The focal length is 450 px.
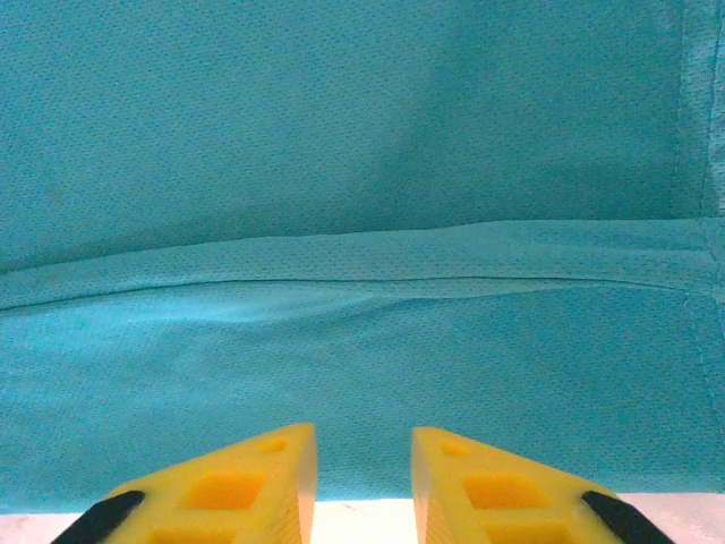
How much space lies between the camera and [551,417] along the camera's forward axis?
14.4 cm

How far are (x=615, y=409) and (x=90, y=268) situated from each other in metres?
0.178

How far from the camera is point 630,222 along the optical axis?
12.7 centimetres

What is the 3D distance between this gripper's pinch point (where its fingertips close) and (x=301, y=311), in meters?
0.065

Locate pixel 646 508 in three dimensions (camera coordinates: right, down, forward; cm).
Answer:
(10.0, 8.2, 15.6)

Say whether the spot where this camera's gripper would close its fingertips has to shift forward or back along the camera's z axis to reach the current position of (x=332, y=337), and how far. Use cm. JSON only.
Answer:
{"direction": "forward", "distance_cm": 5.8}

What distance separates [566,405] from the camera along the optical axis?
0.467 feet

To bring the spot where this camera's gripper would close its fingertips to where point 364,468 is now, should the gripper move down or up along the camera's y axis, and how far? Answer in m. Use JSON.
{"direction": "down", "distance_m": 0.034}

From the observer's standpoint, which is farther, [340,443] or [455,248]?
[340,443]

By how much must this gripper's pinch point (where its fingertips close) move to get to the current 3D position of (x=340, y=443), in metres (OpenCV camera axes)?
(-0.009, 0.025, 0.068)

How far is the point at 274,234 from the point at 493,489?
9.9 cm

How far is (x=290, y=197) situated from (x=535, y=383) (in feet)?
0.322

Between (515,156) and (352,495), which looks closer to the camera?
(515,156)

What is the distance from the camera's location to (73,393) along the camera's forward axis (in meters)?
0.171

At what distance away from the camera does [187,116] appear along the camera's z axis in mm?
137

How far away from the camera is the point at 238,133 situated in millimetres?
136

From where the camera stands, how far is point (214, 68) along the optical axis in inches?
5.18

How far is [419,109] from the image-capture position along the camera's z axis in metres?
0.128

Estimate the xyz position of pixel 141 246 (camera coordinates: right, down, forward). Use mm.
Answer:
(-75, -10, 151)

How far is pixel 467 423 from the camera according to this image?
15.0 cm

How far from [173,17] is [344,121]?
0.058m

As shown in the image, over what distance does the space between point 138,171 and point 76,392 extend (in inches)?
3.62

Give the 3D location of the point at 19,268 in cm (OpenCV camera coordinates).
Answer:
(-12.3, -0.3, 15.8)
